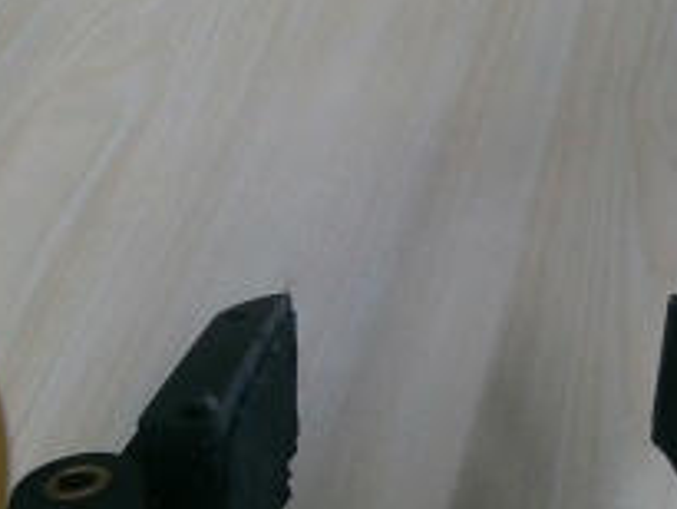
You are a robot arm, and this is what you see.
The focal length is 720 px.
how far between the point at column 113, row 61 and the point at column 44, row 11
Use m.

0.037 metres

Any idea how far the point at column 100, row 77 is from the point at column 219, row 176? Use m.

0.058 metres

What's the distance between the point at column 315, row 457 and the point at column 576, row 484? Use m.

0.058 metres

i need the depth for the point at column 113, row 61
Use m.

0.238 metres

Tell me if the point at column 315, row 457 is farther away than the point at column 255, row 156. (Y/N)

N

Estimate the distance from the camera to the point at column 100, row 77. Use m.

0.234 metres

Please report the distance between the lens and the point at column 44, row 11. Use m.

0.255 metres

